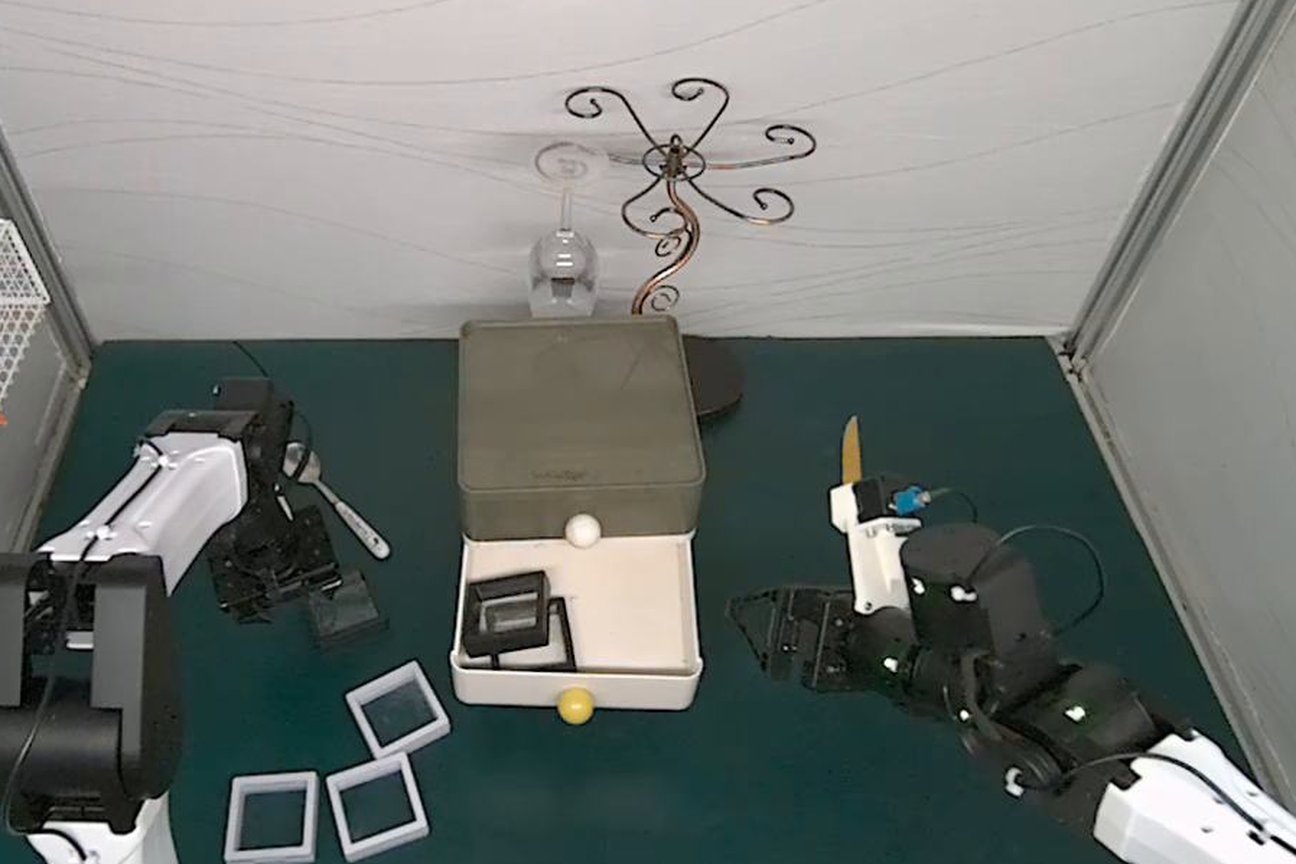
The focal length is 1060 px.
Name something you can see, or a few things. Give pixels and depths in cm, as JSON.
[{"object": "ornate metal cup stand", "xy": [677, 166], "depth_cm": 94.6}, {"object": "clear wine glass", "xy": [563, 274], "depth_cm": 98.9}]
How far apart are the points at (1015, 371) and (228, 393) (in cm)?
88.5
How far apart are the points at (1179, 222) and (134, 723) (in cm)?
110.9
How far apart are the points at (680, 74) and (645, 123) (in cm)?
7.4
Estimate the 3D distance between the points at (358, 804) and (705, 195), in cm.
59.7
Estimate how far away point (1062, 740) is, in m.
0.554
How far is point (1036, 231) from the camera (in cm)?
115.4
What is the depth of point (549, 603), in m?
0.896
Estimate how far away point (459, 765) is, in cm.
91.9
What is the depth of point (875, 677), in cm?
68.0
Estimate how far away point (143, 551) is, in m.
0.563
